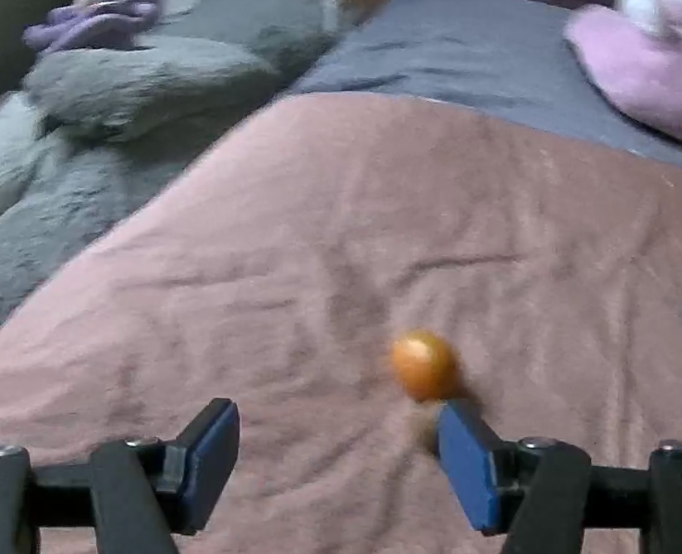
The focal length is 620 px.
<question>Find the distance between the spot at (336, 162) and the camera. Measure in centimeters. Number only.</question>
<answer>48.2</answer>
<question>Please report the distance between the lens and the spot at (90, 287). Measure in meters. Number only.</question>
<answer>0.349</answer>
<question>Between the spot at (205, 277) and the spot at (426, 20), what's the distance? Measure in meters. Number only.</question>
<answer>0.727</answer>
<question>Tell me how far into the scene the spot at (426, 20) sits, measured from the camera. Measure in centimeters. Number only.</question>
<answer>92.4</answer>
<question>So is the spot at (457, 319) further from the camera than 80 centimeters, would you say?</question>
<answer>no</answer>
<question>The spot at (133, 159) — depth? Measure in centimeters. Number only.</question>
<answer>80.6</answer>
